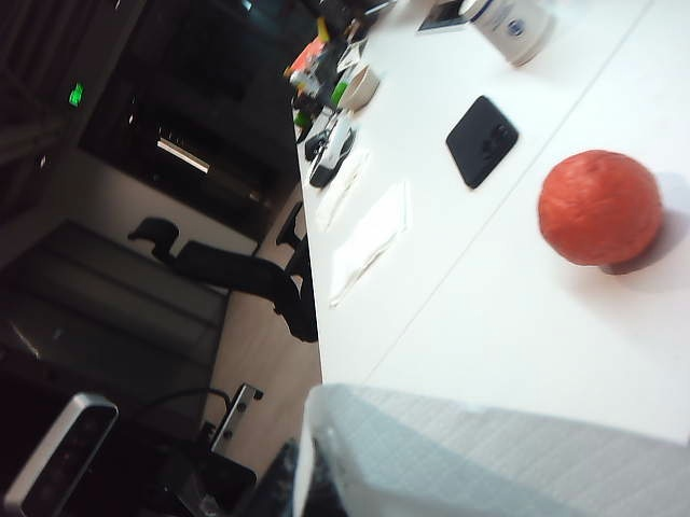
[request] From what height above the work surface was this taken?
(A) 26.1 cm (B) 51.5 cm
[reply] (A) 26.1 cm
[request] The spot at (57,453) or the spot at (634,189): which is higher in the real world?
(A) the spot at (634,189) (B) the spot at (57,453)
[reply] (B) the spot at (57,453)
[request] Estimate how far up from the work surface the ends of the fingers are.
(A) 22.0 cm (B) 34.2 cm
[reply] (A) 22.0 cm
